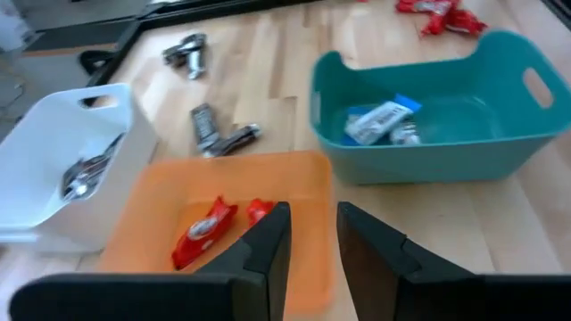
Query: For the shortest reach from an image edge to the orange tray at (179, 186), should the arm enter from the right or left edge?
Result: Left
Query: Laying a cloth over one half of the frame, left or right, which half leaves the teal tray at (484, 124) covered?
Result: Right
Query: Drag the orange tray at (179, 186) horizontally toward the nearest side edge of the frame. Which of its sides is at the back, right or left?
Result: Right
